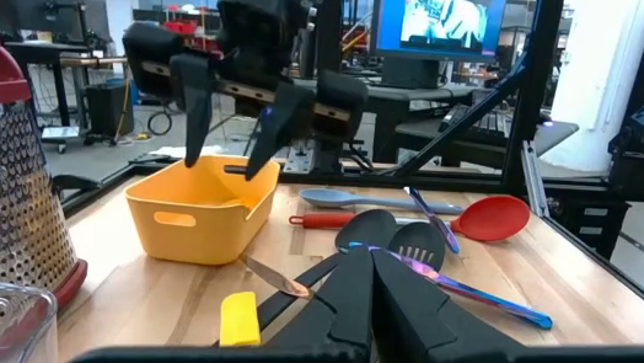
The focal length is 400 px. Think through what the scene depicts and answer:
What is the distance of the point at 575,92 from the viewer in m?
3.325

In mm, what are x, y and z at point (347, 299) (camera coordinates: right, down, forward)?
(5, 22, 73)

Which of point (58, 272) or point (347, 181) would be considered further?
point (347, 181)

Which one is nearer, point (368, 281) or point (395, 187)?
point (368, 281)

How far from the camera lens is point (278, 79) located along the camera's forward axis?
289mm

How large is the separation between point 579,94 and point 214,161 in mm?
3658

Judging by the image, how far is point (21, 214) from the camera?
0.321 metres

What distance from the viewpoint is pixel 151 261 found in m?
0.414

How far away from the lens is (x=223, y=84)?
0.946 feet

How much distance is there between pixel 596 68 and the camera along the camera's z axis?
3.166 meters

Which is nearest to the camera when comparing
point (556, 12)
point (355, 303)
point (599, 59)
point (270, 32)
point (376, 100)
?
point (355, 303)

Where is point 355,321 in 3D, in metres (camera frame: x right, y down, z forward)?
(0.006, 0.023, 0.065)

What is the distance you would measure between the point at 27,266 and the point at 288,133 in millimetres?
239

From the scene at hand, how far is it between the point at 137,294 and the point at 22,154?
0.149 m

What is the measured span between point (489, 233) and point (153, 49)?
45.6cm

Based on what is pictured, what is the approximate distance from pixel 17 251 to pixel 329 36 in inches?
19.89

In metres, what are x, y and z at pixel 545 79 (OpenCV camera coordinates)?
(0.378, -0.173, 0.666)

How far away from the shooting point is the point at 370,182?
0.728 metres

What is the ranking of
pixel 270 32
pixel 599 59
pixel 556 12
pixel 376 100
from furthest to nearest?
pixel 599 59 > pixel 376 100 > pixel 556 12 > pixel 270 32

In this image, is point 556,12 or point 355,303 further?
point 556,12

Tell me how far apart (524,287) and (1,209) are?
0.479 m

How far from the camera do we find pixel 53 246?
34.6 centimetres

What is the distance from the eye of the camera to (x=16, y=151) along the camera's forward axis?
0.318 metres
